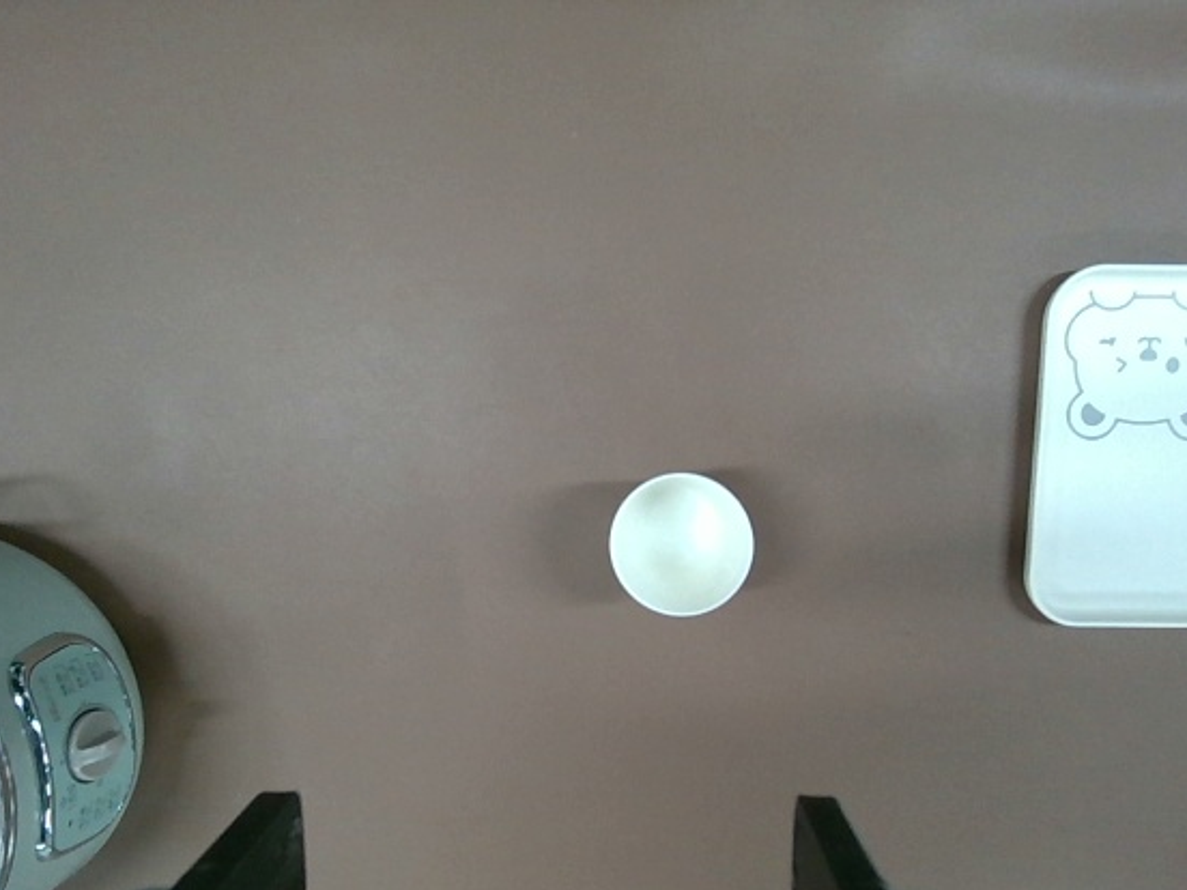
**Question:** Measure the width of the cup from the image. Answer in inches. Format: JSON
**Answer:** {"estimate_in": 3.1}

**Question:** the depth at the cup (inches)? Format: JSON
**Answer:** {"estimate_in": 19.1}

